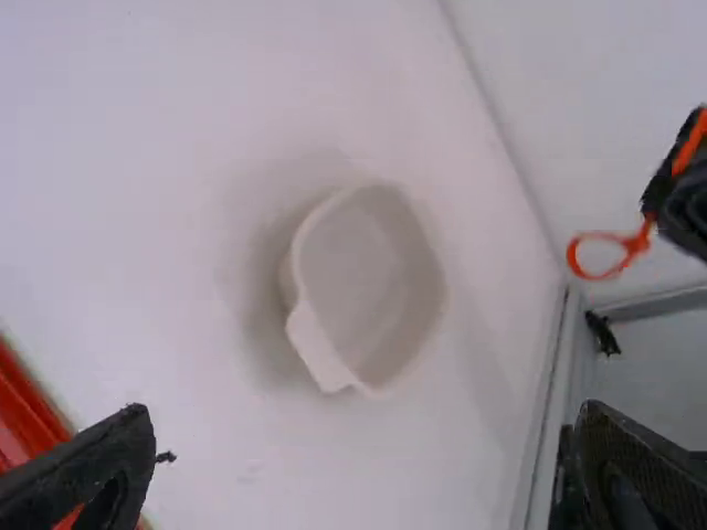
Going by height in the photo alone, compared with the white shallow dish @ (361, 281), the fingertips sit lower.
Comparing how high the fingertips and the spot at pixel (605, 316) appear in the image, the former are lower.
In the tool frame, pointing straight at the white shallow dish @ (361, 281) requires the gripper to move down.
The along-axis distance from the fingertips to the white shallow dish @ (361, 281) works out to 0.27 metres.
